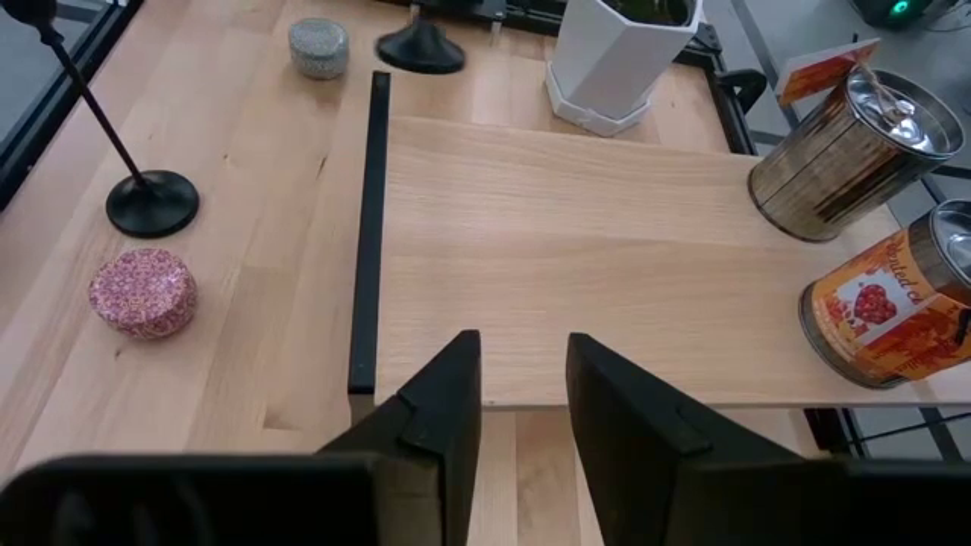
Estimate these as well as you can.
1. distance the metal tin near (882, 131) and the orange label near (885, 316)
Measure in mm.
~114 millimeters
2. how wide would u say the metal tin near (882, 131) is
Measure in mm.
Somewhere near 72 millimeters.
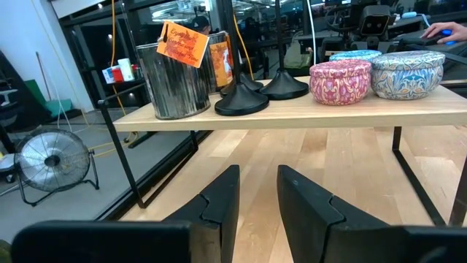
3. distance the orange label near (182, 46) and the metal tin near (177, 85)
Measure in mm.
~46 millimeters
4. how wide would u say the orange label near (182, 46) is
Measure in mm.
Somewhere near 49 millimeters.
